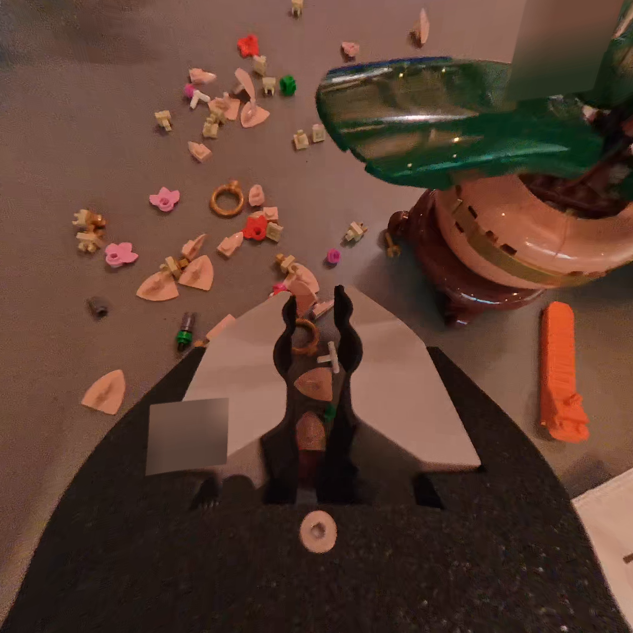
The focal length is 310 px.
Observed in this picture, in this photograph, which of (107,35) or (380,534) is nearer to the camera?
(380,534)

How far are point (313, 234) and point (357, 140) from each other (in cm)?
11.3

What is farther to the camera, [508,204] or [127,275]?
[127,275]

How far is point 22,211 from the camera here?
164 mm

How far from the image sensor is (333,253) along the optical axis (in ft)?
0.549

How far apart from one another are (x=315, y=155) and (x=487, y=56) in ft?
0.543

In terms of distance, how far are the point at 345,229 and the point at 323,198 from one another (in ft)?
0.078

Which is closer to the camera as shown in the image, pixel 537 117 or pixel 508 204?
pixel 537 117

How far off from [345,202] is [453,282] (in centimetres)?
7.9

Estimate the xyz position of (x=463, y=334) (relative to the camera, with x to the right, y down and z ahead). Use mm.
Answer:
(80, 9, 166)

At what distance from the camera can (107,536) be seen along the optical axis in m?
0.052

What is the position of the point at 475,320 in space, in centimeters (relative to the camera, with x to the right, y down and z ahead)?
(8.8, 0.2, 16.9)

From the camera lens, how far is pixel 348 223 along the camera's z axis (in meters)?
0.180

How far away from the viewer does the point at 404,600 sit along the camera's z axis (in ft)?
0.138

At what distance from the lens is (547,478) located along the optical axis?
6.0cm

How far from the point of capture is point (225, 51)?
0.209 meters

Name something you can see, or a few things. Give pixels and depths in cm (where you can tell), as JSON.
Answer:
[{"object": "green leaf", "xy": [450, 125], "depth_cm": 6.8}, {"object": "gold ring", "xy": [305, 335]}]

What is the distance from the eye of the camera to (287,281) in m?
0.163
